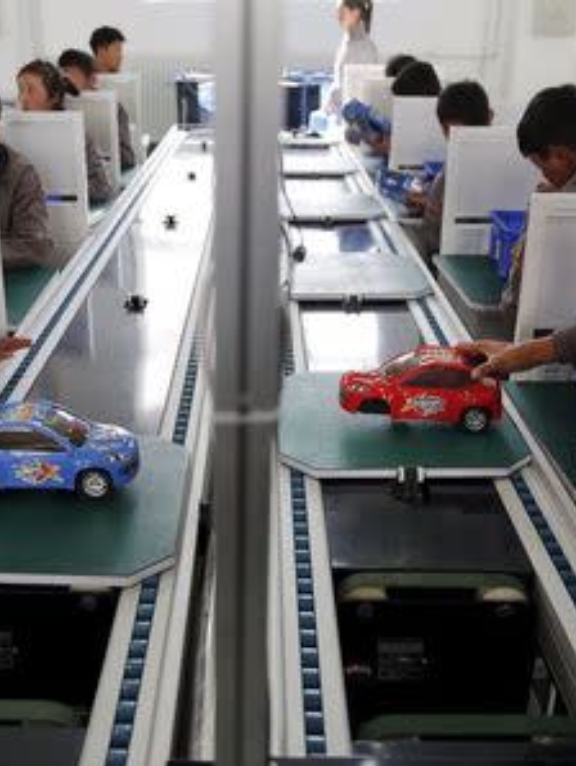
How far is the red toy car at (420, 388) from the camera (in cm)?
169.2
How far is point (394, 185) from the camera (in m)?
4.109
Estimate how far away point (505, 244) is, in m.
2.996
